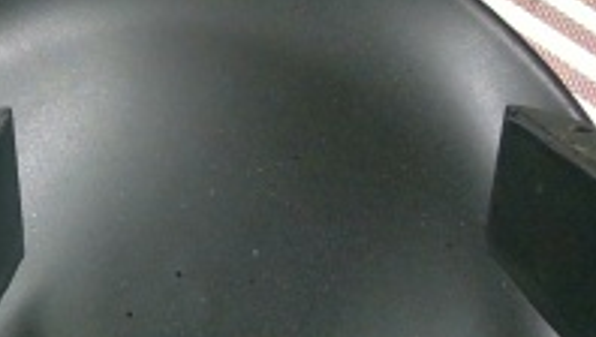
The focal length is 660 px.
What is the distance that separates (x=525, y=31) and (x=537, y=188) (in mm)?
162

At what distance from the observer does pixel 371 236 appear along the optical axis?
0.162m

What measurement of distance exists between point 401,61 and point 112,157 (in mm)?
82

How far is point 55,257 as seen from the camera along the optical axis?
0.133 metres

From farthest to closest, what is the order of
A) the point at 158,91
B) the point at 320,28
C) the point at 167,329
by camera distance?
the point at 320,28, the point at 158,91, the point at 167,329

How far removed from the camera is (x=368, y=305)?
154 mm

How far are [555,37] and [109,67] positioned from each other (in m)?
0.165

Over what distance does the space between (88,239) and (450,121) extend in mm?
97

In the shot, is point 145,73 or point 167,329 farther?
point 145,73

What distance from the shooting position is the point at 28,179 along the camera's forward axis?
0.137m

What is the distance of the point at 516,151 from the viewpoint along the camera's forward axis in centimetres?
9.9

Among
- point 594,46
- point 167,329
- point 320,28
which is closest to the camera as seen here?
point 167,329

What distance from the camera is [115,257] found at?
137 millimetres

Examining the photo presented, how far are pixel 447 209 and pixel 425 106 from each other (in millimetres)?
28

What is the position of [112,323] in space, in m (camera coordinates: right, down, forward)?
(-0.038, 0.031, 0.131)

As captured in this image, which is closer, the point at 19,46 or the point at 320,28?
the point at 19,46

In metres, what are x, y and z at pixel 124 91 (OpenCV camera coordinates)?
(-0.042, -0.019, 0.154)

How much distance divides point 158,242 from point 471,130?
8.7cm

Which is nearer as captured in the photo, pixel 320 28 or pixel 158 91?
pixel 158 91

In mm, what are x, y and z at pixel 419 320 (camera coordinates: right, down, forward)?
(26, 34, 157)

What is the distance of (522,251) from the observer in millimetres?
99

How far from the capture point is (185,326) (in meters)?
0.137

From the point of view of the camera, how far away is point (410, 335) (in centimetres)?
15.5
